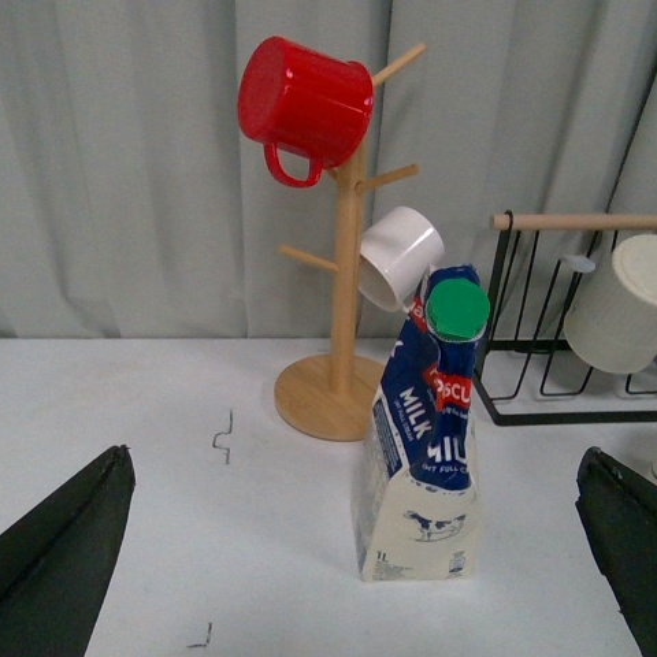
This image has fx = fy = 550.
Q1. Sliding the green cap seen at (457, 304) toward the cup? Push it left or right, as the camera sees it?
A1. left

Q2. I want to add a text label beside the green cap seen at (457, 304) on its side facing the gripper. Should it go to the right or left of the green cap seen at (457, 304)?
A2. left

